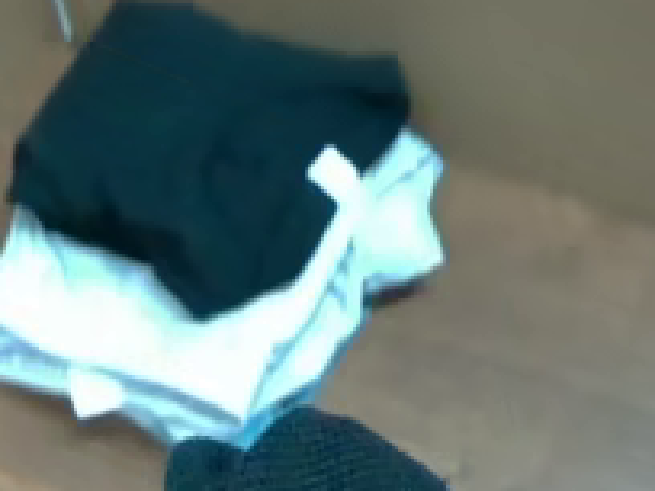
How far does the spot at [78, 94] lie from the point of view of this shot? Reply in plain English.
The spot at [78, 94] has a depth from the camera of 68.9 centimetres.
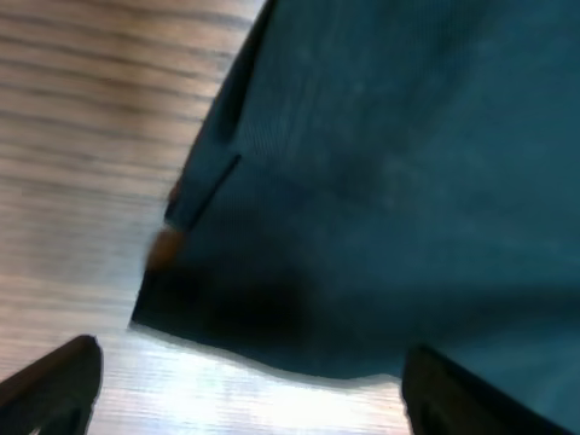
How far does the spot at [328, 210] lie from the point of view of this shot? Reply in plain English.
The spot at [328, 210] has a depth from the camera of 13.9 centimetres.
